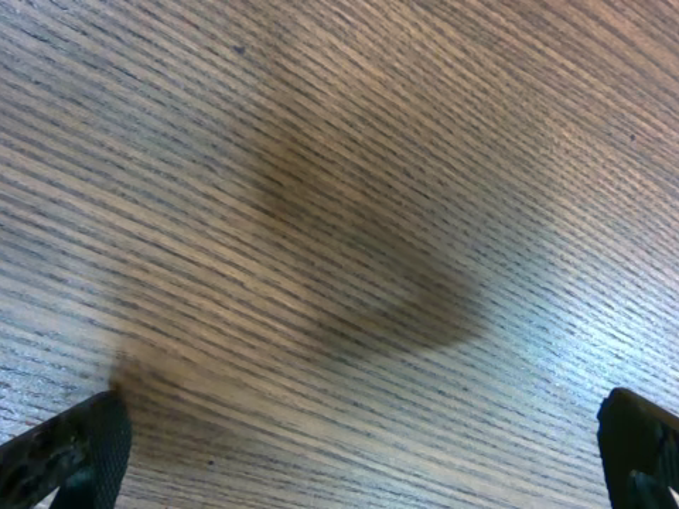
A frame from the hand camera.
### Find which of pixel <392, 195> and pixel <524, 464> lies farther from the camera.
Pixel <524, 464>.

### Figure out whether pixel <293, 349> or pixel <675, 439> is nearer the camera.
Pixel <675, 439>.

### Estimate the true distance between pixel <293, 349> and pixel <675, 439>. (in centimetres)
7cm.

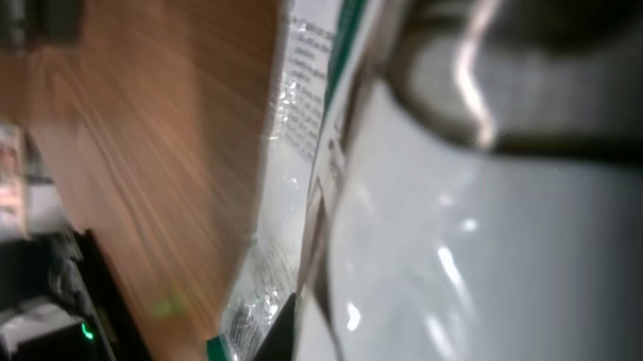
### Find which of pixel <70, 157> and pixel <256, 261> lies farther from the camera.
Pixel <70, 157>.

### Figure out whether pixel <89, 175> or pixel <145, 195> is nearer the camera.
Pixel <145, 195>.

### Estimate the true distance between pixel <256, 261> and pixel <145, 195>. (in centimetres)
15cm.

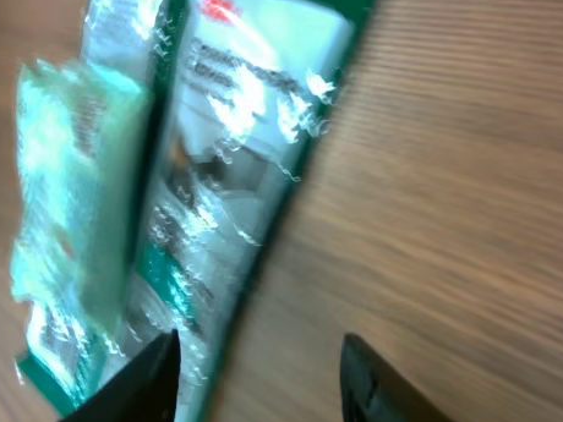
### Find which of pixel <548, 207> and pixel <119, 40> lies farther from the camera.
Pixel <119, 40>.

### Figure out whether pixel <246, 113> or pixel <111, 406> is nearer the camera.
Pixel <111, 406>.

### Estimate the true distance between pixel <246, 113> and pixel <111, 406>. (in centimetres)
11cm.

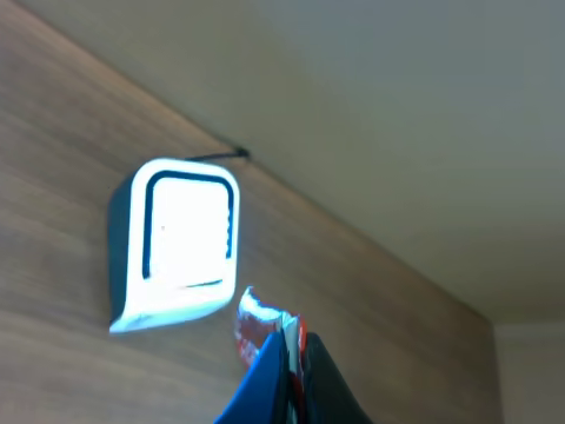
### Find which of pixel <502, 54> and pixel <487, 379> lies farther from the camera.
Pixel <487, 379>.

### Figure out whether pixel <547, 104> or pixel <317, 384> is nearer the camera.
Pixel <317, 384>.

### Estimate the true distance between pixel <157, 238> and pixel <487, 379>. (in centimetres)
70cm.

